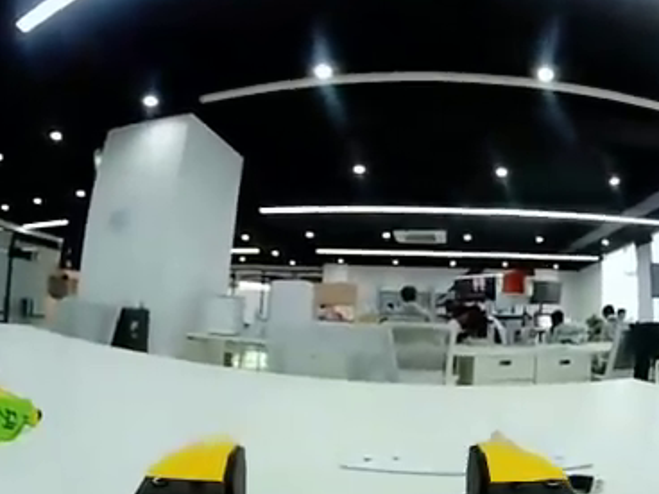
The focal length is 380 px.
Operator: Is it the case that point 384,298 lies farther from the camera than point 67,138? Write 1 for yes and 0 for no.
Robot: 1
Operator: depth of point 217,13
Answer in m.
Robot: 2.33
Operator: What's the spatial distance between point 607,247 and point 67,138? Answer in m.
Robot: 7.81
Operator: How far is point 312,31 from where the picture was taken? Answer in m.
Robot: 2.53
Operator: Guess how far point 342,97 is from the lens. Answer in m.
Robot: 3.41
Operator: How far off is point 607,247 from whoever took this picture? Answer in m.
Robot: 4.74
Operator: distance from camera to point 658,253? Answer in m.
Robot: 4.53
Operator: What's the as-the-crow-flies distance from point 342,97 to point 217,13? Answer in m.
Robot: 1.48
